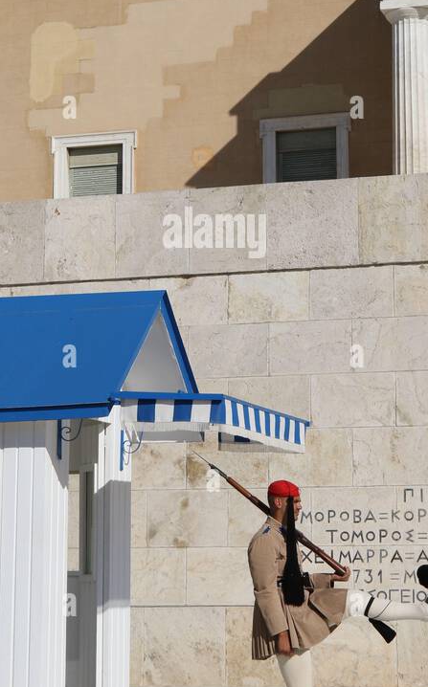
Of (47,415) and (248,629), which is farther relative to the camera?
(248,629)

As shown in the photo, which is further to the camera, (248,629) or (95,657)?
(248,629)

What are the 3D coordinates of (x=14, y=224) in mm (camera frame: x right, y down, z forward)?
(-2393, -1432, 20241)

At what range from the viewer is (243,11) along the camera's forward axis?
94.9 feet

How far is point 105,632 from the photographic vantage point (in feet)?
35.0

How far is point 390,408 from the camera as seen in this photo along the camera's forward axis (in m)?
18.4

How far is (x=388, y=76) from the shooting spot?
2806 centimetres

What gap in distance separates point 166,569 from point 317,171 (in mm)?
11293

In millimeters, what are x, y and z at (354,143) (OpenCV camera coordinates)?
(2357, -3357, 28155)

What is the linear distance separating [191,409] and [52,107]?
20576 millimetres

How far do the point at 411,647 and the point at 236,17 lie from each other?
46.8 ft

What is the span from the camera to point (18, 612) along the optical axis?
9811 mm

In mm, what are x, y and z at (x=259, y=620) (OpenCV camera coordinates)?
(305, 1839, 11291)

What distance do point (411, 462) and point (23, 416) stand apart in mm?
8940

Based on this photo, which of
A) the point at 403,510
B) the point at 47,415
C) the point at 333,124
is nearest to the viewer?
the point at 47,415

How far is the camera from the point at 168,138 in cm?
2923

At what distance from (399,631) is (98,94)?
14407 millimetres

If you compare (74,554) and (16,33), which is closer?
(74,554)

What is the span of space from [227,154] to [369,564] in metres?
12.2

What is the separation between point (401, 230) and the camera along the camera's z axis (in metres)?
18.8

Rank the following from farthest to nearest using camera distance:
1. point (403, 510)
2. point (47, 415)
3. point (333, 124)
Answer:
point (333, 124) → point (403, 510) → point (47, 415)

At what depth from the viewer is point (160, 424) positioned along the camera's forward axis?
10.1 meters

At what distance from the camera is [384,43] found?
92.1ft
